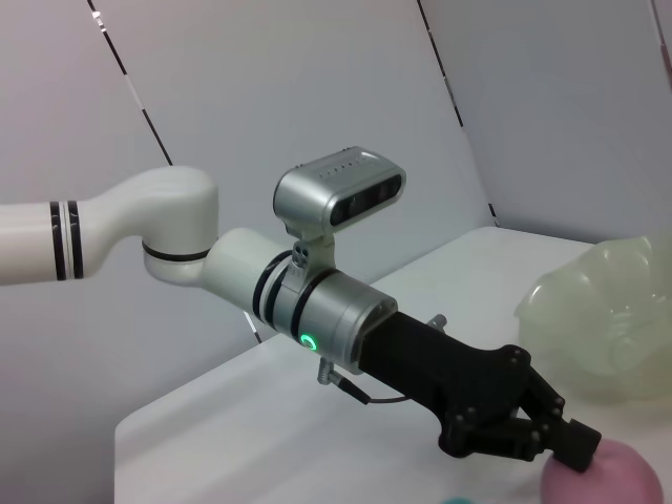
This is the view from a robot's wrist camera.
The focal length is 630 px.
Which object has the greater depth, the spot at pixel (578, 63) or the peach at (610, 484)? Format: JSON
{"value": "spot at pixel (578, 63)"}
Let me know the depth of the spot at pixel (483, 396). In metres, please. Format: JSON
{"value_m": 0.369}
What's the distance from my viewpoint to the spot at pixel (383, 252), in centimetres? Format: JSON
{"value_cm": 93.7}
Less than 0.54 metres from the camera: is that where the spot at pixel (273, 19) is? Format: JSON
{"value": false}
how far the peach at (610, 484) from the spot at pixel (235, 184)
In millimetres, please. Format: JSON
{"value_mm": 615}
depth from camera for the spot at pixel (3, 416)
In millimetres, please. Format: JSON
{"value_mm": 806}
